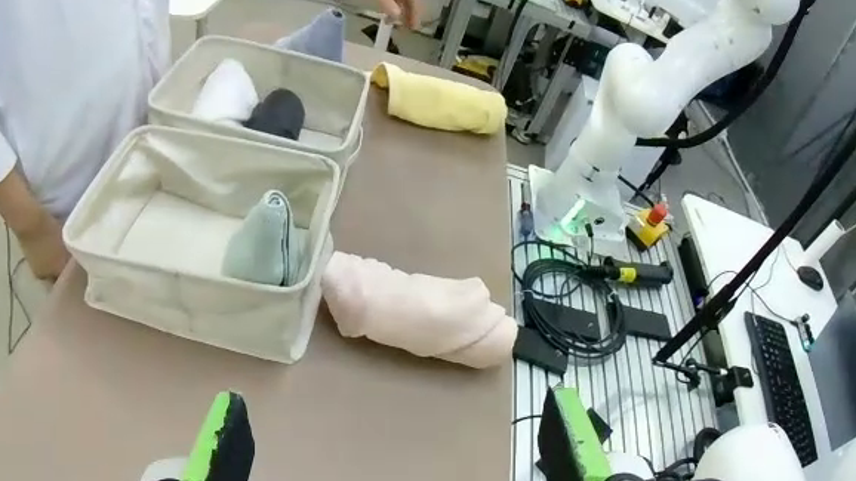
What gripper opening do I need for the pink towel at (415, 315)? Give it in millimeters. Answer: 92 mm
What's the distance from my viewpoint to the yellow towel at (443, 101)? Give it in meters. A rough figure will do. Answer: 0.95 m
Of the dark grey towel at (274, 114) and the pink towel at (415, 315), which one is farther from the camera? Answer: the dark grey towel
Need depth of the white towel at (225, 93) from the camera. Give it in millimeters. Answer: 773 mm
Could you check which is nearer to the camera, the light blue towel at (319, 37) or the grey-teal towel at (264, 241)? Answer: the grey-teal towel
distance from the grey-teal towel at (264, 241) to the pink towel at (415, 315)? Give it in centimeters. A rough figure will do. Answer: 19 cm
